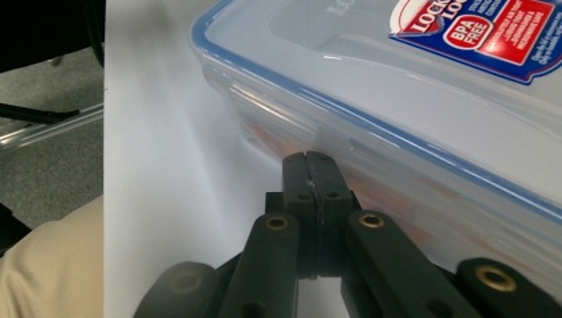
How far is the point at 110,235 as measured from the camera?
0.475 feet

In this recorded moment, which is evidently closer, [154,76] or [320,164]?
[320,164]

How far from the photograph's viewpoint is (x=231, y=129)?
0.576 feet

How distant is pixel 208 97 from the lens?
0.19 metres

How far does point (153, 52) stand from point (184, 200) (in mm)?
140

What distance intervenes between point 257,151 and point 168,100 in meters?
0.08

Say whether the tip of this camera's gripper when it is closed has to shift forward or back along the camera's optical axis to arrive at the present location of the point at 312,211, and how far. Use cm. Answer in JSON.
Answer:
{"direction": "back", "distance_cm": 3.3}

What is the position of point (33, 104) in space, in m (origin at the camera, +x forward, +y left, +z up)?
(1.262, 1.090, 0.241)

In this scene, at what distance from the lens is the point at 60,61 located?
1414 mm

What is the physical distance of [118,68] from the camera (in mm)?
220

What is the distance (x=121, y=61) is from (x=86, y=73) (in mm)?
1387

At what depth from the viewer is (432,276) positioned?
5.3 centimetres

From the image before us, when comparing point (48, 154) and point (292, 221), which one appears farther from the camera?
point (48, 154)

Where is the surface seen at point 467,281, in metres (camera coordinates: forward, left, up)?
(0.055, -0.036, -0.024)

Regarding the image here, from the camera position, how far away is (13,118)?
1.07 metres

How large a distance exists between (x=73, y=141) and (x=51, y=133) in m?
0.12

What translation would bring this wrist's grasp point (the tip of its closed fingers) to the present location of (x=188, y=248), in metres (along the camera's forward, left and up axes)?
(0.020, 0.051, -0.035)

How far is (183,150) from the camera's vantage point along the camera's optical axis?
170 mm

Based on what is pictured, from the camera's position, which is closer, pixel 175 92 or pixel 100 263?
pixel 175 92

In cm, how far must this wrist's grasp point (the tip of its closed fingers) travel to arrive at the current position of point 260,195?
3.8

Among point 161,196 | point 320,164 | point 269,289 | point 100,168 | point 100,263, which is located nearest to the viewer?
point 269,289

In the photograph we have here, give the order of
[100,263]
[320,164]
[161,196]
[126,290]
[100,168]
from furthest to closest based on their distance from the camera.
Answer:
[100,168], [100,263], [161,196], [126,290], [320,164]

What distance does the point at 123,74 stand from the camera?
215mm

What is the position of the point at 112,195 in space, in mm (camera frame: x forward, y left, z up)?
(158, 93, -20)

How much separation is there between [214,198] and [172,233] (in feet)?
0.09

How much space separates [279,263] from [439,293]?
2.9 cm

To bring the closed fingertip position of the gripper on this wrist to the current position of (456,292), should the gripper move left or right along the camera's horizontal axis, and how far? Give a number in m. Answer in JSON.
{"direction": "right", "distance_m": 0.022}
